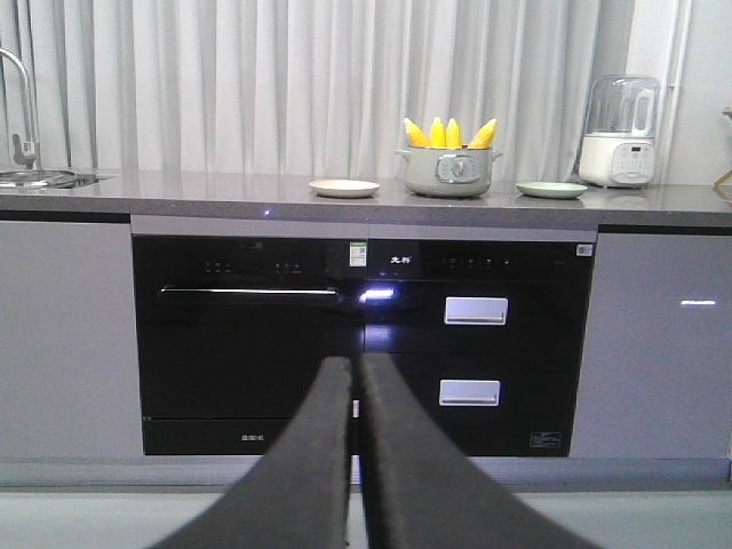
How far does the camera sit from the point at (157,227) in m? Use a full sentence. Measured from the camera, the point at (157,227) is 1.38 m away.
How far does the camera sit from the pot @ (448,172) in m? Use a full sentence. Measured from the camera, the pot @ (448,172) is 1.48 m away.
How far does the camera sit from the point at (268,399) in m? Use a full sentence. Measured from the camera, the point at (268,399) is 1.51 m away.
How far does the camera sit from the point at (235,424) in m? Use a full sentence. Measured from the camera, the point at (235,424) is 1.52 m away.
